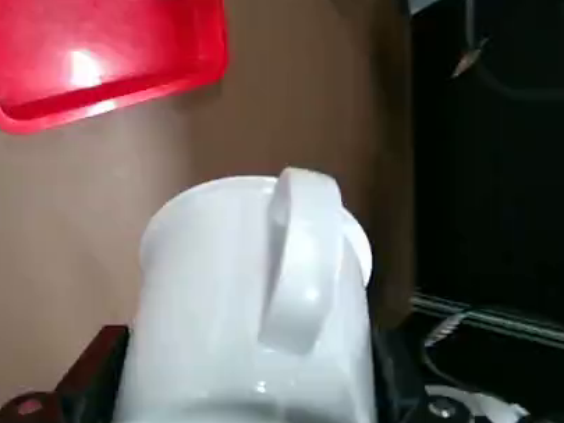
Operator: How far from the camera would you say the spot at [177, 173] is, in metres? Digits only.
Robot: 0.710
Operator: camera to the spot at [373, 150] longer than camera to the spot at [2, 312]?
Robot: yes
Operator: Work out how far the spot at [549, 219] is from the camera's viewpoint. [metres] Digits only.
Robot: 1.258
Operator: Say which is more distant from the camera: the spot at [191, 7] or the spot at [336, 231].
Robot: spot at [191, 7]
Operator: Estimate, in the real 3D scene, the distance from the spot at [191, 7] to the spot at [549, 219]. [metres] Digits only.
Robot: 0.977
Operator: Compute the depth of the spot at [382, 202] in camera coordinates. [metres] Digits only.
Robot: 1.258
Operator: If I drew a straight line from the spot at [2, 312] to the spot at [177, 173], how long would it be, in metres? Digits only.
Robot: 0.267
